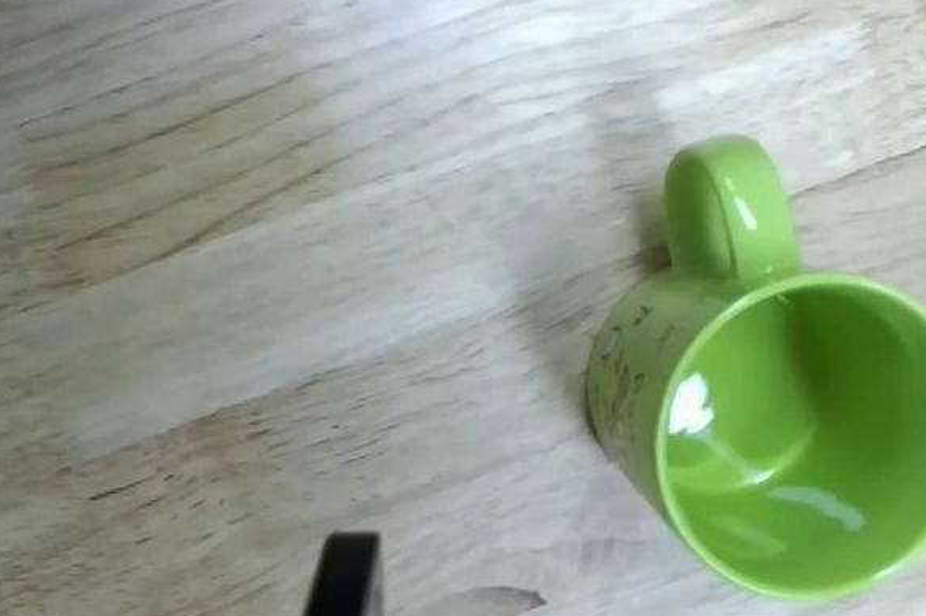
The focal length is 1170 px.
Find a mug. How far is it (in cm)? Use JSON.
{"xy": [813, 451], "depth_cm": 38.1}
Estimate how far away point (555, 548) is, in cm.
39.9
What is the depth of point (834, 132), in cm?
37.7
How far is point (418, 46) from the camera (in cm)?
35.9
